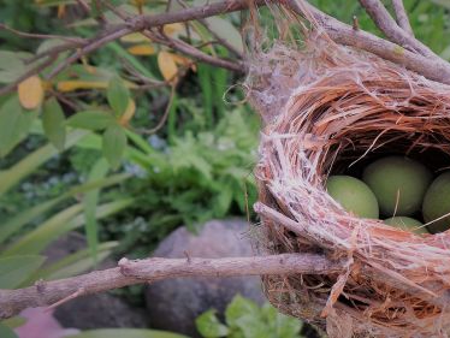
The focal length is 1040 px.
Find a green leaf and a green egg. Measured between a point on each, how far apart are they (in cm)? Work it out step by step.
Green leaf: pixel (126, 333), depth ≈ 51.2 cm
Green egg: pixel (397, 184), depth ≈ 32.3 cm
Offset in the image plane ≈ 13.9 cm
Depth offset = 51.2 - 32.3 = 18.9 cm
Straight-line distance = sqrt(offset in the image plane^2 + depth offset^2) = sqrt(13.9^2 + 18.9^2) = 23.5 cm
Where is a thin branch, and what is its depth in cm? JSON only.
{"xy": [199, 54], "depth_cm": 39.4}
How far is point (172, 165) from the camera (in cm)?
74.5
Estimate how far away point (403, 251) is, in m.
0.28
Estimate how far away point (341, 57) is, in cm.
31.5
